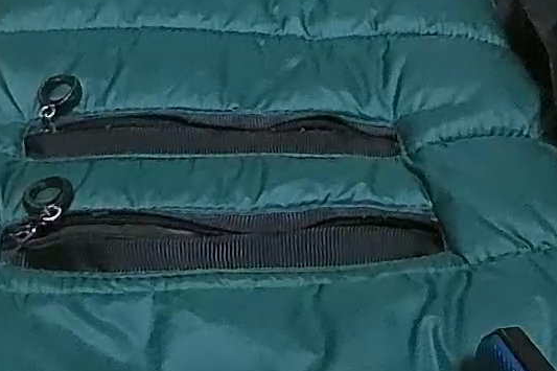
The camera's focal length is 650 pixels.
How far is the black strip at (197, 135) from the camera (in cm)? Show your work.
Physical size ≈ 10.6 cm
Endpoints: (27, 135), (395, 135)
Apparent size = 395 - 27 = 368 px
Depth = focal length · physical size / apparent size = 650 · 10.6 / 368 = 18.7 cm
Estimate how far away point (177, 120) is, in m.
0.185
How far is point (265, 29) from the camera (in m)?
0.215
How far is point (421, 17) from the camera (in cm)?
21.8
